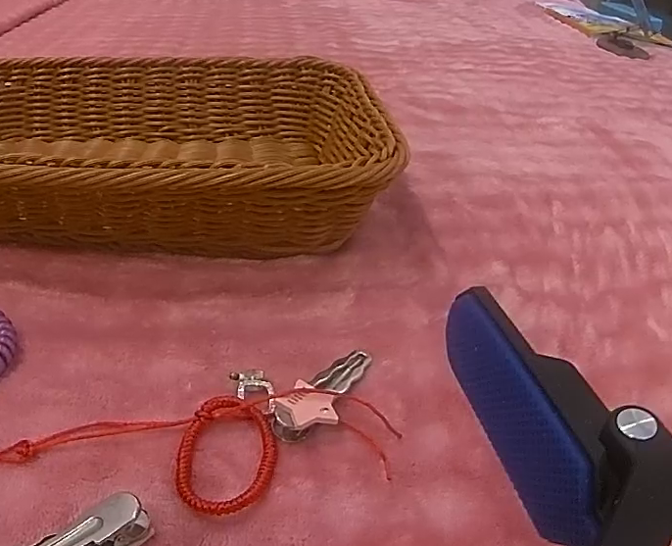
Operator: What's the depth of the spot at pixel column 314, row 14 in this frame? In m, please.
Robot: 0.859
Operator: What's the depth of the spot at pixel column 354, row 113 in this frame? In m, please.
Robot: 0.356
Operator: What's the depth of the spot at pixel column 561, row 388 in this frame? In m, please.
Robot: 0.090
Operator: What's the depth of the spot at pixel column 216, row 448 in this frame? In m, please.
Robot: 0.206
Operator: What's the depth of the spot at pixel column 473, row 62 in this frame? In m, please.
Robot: 0.665
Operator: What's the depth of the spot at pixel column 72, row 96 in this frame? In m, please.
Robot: 0.389
